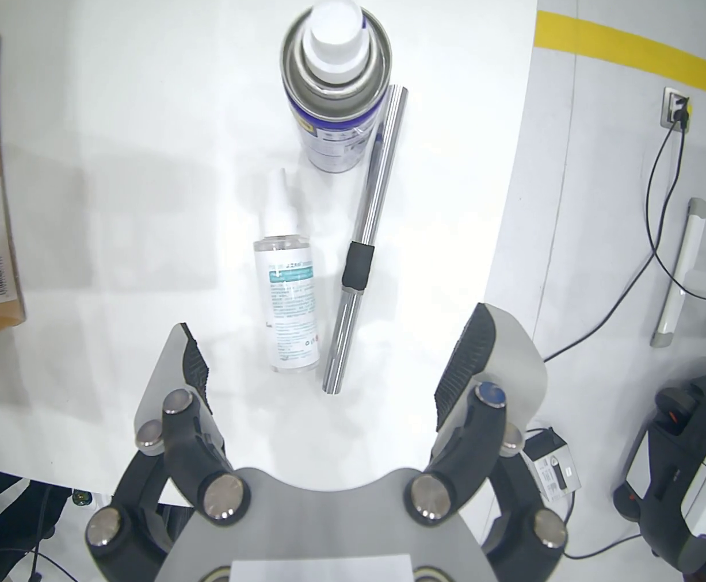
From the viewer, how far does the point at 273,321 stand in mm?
192

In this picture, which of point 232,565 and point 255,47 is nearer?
point 232,565

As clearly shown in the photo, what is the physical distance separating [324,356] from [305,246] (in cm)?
9.9

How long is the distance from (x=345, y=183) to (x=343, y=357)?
0.135 metres

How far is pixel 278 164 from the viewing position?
203 mm

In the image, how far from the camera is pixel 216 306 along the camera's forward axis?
0.225 meters

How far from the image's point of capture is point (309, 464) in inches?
10.30

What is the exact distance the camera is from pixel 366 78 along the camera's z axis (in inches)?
4.21

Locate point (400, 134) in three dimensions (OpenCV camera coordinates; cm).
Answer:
(3.4, -11.3, 20.2)

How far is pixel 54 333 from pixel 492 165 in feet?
1.283

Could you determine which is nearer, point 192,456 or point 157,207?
point 192,456

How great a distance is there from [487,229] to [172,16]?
0.278 m

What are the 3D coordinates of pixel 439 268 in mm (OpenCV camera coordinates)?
(69, -16, 225)

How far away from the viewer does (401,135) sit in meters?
0.203

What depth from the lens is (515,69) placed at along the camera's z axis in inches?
7.75

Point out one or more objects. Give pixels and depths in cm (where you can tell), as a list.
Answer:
- desk (125, 135): 19.2 cm
- metal rod (360, 251): 20.1 cm
- spray can (337, 89): 10.8 cm
- small clear bottle (288, 291)

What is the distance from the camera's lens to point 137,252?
0.212 m
